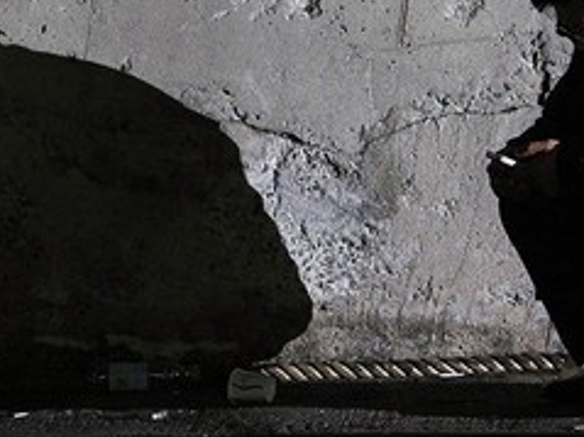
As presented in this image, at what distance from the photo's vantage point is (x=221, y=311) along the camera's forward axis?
35.7ft

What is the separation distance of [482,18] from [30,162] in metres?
1.18

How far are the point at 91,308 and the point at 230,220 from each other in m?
0.42

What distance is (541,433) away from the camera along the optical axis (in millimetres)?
9435

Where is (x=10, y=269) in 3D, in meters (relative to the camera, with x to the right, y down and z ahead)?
(-0.71, 0.13, 10.82)

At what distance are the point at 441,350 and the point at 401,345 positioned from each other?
0.10m

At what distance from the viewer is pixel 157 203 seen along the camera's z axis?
1079 centimetres

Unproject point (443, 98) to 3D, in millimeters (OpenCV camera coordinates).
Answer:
(378, -298, 10738)

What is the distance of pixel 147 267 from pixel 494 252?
879mm

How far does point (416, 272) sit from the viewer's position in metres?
10.9

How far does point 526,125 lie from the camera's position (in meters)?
10.8

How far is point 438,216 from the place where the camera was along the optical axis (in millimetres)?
10858

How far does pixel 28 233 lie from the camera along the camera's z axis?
10.8 metres

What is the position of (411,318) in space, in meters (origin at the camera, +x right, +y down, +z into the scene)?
(0.30, 0.25, 10.94)

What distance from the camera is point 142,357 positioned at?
1094cm

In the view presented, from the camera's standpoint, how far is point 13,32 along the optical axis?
10.6 m

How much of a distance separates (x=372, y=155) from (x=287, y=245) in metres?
0.32

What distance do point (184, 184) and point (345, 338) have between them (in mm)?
588
